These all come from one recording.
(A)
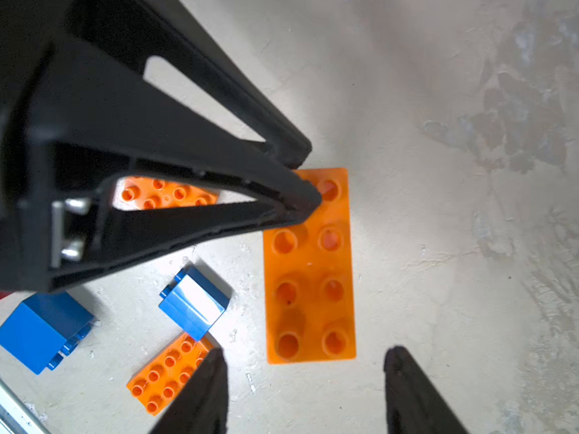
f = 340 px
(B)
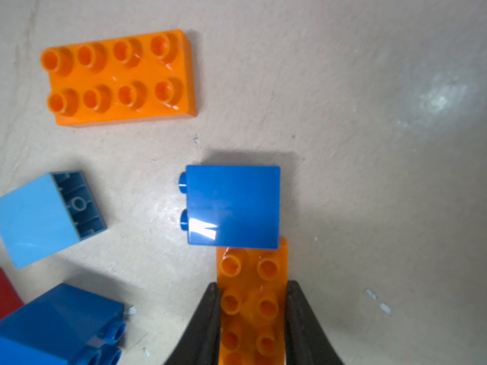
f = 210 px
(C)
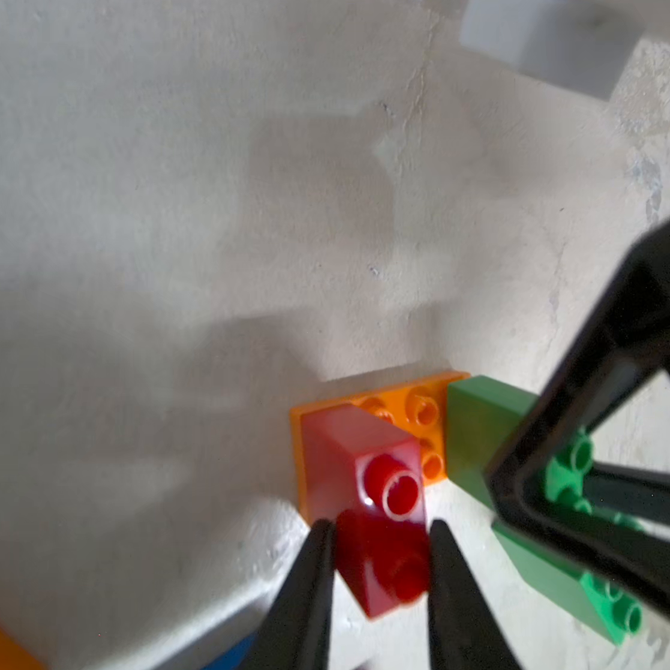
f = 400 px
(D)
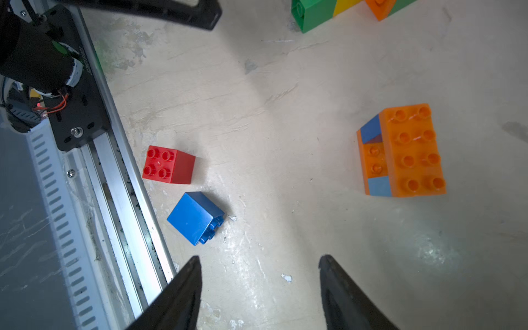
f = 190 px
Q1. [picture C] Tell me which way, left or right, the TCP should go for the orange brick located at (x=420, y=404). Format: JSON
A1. {"estimate": "right"}

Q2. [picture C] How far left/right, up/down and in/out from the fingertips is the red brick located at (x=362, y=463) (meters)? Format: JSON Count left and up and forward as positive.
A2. {"left_m": 0.004, "up_m": 0.025, "forward_m": -0.002}

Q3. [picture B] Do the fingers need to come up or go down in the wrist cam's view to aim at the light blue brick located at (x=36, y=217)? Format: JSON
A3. {"estimate": "up"}

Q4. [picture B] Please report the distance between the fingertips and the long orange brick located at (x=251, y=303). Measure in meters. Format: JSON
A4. {"estimate_m": 0.007}

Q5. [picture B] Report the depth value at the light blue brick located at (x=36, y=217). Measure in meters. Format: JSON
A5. {"estimate_m": 0.094}

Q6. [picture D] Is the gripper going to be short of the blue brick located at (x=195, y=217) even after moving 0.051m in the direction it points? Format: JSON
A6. {"estimate": true}

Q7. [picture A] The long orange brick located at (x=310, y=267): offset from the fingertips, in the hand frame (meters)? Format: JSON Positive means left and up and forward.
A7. {"left_m": 0.000, "up_m": 0.000, "forward_m": 0.042}

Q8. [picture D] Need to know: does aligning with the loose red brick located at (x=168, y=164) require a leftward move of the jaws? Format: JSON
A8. {"estimate": true}

